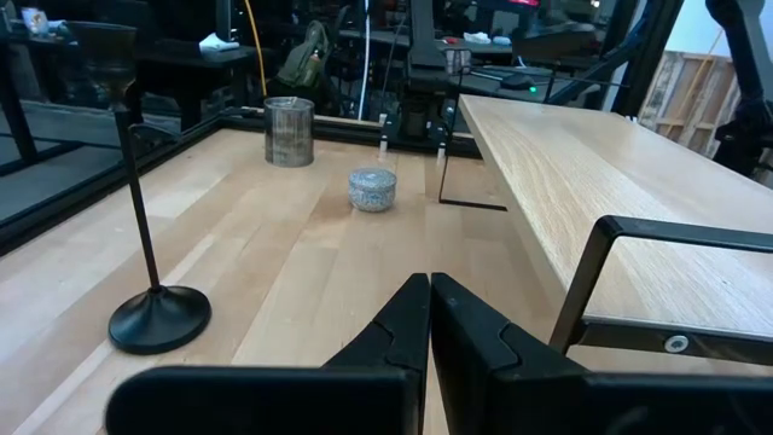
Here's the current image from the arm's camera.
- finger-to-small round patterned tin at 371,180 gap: 39.3cm
